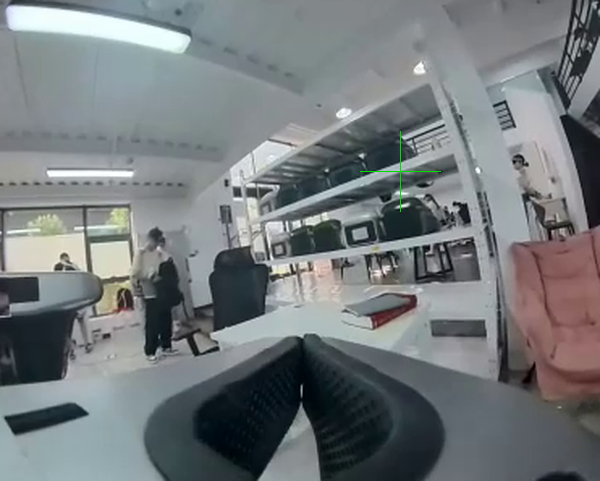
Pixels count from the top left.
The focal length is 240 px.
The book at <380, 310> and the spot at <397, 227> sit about 2.6 ft from each other.
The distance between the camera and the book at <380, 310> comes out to 2.9 ft.
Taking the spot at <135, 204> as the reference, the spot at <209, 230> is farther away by 3.4 ft.
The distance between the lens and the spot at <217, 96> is 8.4 ft.
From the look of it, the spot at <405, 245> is 4.5 ft from the camera.
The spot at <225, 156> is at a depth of 13.3 ft.
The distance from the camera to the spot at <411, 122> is 5.6 ft.
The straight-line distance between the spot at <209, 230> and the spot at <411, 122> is 17.0 ft.
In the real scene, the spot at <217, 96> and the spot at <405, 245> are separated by 8.7 ft, point to point.
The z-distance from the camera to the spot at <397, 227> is 5.0 ft.
